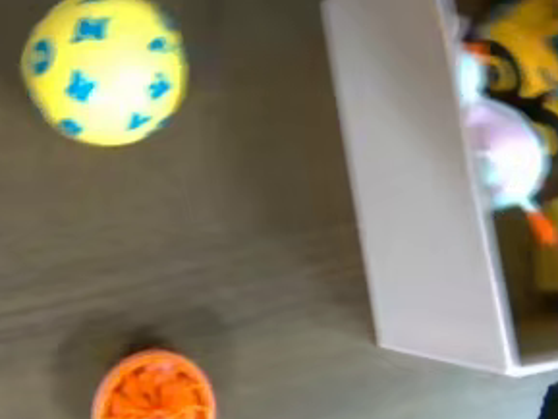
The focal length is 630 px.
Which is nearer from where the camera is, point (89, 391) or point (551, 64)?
point (89, 391)

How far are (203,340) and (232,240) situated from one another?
5.0 centimetres

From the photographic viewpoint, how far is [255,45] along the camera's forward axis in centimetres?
32.5

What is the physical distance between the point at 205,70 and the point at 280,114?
45 millimetres

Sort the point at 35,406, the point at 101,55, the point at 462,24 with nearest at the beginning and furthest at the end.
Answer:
the point at 101,55
the point at 35,406
the point at 462,24

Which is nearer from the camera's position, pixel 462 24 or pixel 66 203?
pixel 66 203

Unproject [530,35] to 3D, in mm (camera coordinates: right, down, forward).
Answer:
(126, -88, 320)

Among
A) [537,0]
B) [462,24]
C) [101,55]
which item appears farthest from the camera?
[462,24]

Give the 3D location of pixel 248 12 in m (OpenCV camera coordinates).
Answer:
(-0.017, -0.103, 0.326)

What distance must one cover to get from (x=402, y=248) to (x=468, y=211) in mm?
55

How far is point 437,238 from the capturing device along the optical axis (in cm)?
26.1

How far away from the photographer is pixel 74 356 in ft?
0.924

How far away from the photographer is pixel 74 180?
29.1 cm

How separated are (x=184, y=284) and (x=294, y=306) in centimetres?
5.6

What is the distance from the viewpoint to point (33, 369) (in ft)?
0.905

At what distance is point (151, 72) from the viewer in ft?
0.815

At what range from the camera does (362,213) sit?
0.327 meters

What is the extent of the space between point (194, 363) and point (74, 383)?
5.5cm

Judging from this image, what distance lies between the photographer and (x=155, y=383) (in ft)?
0.874

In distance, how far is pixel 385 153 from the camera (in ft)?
0.965

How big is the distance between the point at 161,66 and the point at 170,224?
0.270 feet

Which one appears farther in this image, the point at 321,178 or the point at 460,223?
the point at 321,178

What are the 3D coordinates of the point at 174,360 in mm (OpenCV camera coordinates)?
(-46, 65, 271)
